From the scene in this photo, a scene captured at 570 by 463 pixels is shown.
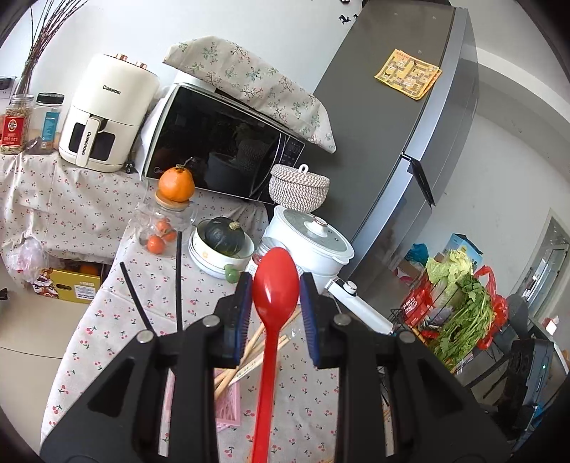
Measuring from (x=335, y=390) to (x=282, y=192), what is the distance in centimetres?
48.5

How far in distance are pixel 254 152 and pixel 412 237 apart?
1.057 m

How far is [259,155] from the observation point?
631 millimetres

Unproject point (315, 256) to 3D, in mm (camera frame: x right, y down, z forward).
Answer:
(86, 68, 459)

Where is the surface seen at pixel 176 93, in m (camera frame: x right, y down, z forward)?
(-0.222, -0.295, 0.393)

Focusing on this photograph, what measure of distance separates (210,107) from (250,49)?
46.4 centimetres

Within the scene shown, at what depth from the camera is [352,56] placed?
0.753 meters

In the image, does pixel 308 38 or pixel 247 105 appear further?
pixel 308 38

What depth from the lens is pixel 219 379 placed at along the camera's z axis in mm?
195

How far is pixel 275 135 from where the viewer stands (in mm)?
611

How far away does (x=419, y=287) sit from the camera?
1.644 feet

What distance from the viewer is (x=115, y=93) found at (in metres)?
0.342

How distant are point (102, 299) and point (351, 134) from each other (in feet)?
2.954

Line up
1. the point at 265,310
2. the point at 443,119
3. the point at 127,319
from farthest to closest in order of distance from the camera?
the point at 443,119 → the point at 127,319 → the point at 265,310

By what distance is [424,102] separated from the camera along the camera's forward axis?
21.53 inches

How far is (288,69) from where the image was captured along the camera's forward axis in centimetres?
80.2

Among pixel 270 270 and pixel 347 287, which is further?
pixel 347 287

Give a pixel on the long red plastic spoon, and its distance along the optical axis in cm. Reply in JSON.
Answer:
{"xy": [269, 342], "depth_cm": 10.8}
